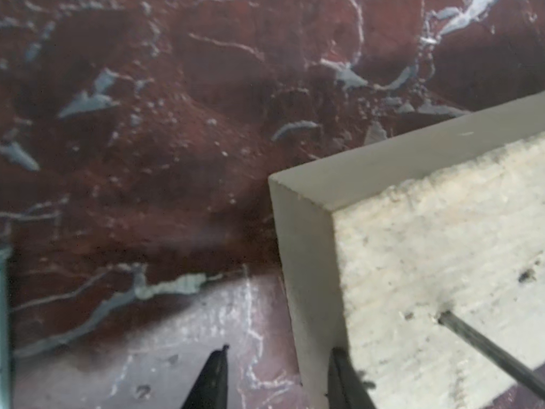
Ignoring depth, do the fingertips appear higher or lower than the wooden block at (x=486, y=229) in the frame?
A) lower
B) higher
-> A) lower
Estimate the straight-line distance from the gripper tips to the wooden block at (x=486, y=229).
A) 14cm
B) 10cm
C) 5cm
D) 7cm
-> D) 7cm
